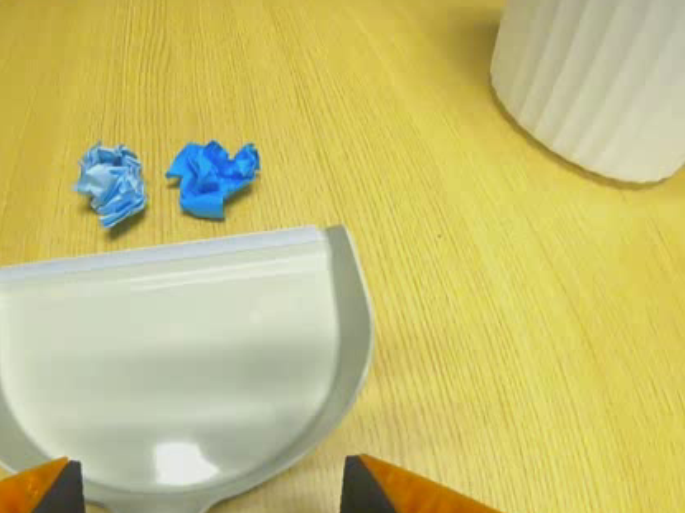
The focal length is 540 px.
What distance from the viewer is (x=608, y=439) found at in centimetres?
24.7

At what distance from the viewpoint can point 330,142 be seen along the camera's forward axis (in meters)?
0.357

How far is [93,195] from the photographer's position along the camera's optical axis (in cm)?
28.0

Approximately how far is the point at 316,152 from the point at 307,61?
0.126 m

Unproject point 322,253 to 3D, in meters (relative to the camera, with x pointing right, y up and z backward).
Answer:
(-0.010, 0.002, -0.285)

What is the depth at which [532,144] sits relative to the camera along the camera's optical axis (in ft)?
1.249

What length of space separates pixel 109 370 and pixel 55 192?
0.496ft

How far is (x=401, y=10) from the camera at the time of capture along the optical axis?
497 mm

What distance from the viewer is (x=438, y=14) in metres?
0.502

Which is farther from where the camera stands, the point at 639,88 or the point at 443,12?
the point at 443,12

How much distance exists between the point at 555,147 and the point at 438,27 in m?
0.212

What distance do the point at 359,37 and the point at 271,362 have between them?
0.355m

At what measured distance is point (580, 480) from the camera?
0.232 meters

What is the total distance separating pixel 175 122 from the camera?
13.92 inches

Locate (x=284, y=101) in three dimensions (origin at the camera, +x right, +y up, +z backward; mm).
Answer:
(-40, 132, -381)

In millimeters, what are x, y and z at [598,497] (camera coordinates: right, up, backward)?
(143, -139, -227)

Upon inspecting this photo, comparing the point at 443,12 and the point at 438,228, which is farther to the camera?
the point at 443,12

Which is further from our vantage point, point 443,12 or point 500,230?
point 443,12

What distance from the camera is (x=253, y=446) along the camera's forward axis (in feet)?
0.736

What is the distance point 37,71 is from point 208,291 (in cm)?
31.1

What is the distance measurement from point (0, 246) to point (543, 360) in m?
0.327
